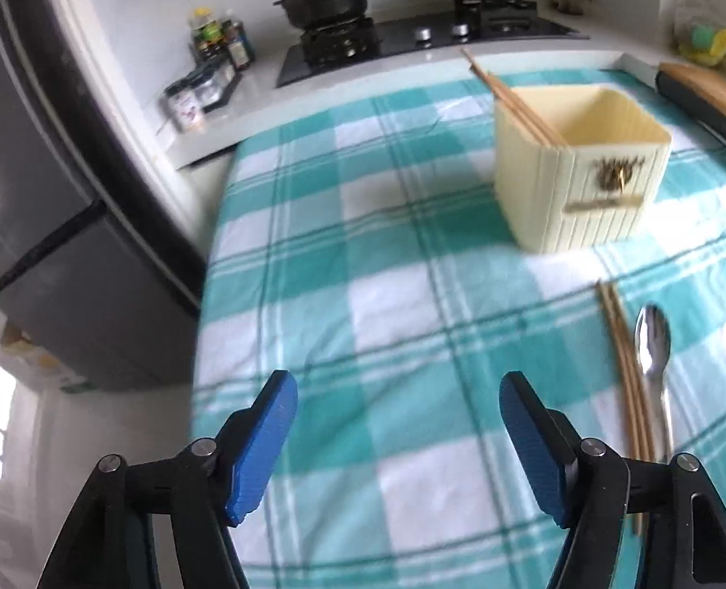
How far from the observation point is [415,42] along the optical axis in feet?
2.088

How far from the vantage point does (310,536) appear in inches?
8.91

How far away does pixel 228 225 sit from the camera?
47.7 centimetres

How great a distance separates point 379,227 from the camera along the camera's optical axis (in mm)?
394

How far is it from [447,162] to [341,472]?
1.276 feet

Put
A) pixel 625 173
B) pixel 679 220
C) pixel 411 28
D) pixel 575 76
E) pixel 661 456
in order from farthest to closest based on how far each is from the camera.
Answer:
pixel 411 28 → pixel 575 76 → pixel 679 220 → pixel 625 173 → pixel 661 456

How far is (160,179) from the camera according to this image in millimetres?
593

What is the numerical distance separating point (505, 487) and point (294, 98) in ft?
2.163

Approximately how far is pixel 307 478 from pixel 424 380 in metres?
0.127

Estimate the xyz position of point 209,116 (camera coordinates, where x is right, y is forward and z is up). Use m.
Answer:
(-0.350, 0.660, 0.390)

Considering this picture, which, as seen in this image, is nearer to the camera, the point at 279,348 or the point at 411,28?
the point at 279,348

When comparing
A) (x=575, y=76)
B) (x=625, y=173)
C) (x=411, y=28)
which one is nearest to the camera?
(x=625, y=173)

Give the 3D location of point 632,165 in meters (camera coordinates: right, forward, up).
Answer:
(0.229, 0.222, 0.111)

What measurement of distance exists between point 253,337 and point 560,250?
32.6 centimetres

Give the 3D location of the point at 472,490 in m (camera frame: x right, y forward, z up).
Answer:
(0.077, 0.220, -0.145)

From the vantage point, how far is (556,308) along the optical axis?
28.4cm

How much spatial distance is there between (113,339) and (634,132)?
137.1cm

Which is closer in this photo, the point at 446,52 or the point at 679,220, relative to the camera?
the point at 679,220

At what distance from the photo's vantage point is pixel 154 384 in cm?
123.4

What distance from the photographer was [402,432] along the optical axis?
0.855ft

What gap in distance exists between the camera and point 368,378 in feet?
0.966

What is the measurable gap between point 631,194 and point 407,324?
0.823 ft

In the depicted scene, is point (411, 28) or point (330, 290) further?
point (411, 28)
